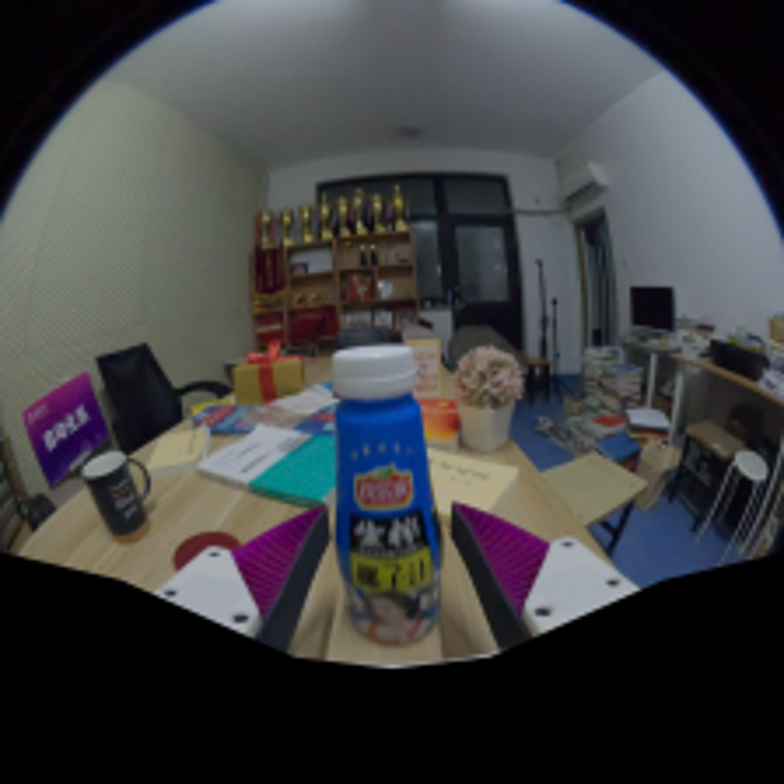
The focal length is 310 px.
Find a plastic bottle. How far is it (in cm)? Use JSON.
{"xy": [386, 533], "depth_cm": 13.9}
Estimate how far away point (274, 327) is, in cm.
310.2
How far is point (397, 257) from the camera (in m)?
3.06
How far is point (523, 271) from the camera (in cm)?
322.3
